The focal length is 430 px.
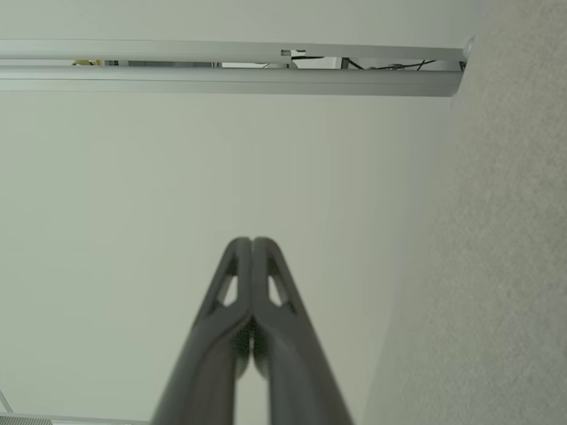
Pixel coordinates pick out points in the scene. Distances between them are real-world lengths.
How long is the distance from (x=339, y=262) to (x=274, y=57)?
0.409 m

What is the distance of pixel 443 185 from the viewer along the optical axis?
0.374m

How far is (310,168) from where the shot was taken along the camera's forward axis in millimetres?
743

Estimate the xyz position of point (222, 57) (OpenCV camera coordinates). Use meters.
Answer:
(-0.094, -0.236, 0.656)

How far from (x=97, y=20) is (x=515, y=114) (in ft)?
1.990

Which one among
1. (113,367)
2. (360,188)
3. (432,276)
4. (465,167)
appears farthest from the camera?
(113,367)

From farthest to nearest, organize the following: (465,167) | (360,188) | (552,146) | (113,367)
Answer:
(113,367), (360,188), (465,167), (552,146)

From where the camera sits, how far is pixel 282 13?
612 millimetres

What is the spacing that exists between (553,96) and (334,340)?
0.836 m

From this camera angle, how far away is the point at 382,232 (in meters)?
0.810

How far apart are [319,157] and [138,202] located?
13.88 inches

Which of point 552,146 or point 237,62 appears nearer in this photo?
point 552,146

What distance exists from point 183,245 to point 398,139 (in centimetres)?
45.1

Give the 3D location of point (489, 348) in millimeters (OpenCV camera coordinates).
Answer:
(128, 85, 270)

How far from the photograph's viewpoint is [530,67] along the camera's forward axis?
24.5cm

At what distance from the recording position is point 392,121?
0.691m

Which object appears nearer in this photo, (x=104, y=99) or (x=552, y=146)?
(x=552, y=146)

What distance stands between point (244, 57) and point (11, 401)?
4.134 ft

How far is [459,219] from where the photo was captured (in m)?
0.331

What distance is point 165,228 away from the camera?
0.831 meters

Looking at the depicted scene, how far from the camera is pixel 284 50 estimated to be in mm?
644

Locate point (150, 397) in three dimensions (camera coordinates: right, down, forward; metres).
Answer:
(-0.368, 0.511, 1.141)

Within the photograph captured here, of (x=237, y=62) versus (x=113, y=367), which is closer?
(x=237, y=62)
